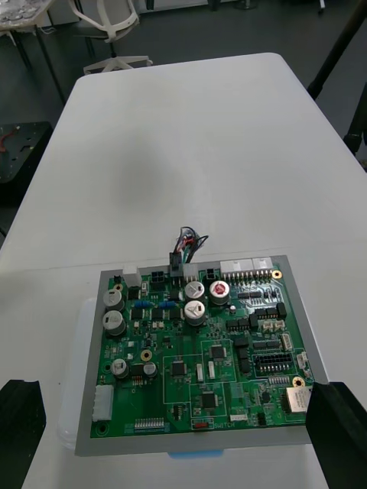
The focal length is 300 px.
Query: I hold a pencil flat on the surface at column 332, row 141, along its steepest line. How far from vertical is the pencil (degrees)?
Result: 90
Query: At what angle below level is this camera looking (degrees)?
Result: 49
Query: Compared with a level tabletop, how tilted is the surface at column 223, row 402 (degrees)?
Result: 3
